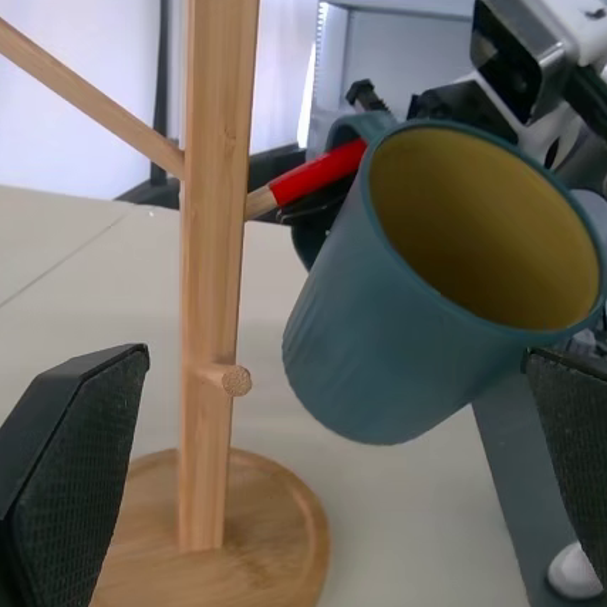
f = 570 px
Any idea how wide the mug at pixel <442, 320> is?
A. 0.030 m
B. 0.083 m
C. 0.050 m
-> B
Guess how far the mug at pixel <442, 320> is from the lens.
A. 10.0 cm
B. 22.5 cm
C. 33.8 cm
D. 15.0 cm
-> D
